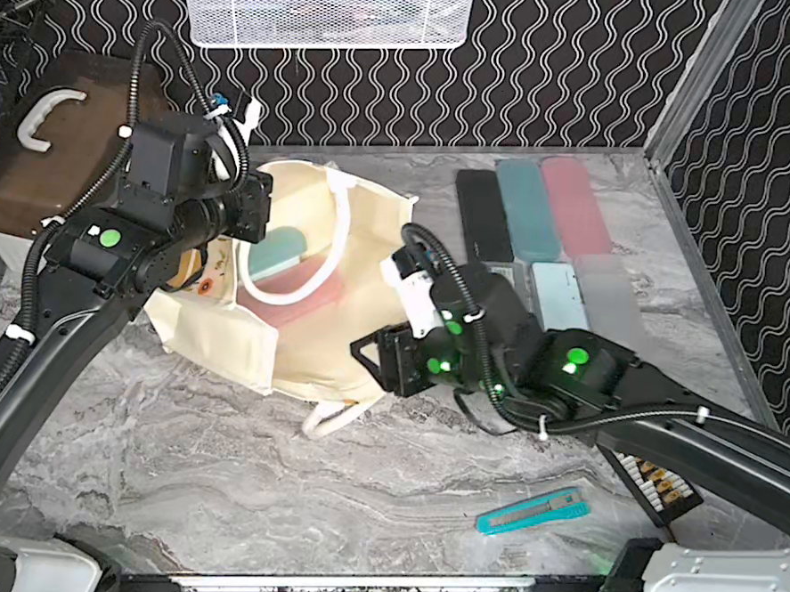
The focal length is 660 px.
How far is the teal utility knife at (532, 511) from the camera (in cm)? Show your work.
Opposite edges: (475, 523), (589, 499)
Real span: about 14.7 cm
Span in pixels = sqrt((589 - 475)^2 + (523 - 499)^2) = 116 px
Depth = focal length * real span / span in pixels = 660 * 14.7 / 116 = 83.6 cm
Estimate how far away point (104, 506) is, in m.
0.839
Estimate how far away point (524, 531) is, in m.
0.822
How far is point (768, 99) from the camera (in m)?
0.969
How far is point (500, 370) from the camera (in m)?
0.555
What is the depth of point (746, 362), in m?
1.018
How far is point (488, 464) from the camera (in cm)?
87.4
